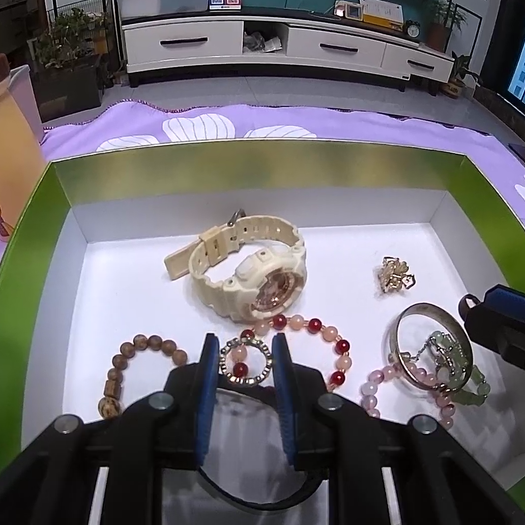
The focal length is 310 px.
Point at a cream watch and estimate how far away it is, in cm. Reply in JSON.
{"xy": [270, 278], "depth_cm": 15.1}
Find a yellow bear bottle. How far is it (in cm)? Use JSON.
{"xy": [2, 164], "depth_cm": 16.0}
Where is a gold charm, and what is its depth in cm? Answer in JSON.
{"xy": [395, 278], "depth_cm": 17.8}
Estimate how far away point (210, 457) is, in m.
0.13
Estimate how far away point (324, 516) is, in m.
0.11
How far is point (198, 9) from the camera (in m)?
1.17
